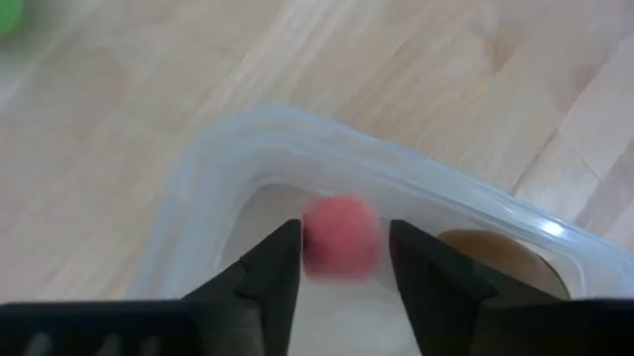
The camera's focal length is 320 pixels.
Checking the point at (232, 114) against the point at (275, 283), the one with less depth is the point at (275, 283).
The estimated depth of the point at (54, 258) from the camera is 116 mm.
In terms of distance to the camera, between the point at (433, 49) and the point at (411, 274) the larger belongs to the point at (433, 49).
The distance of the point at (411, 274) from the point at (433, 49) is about 107 mm.
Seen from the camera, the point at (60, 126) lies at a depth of 112 mm.
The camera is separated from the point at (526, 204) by 168 mm.
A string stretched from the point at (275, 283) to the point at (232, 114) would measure 79 mm.
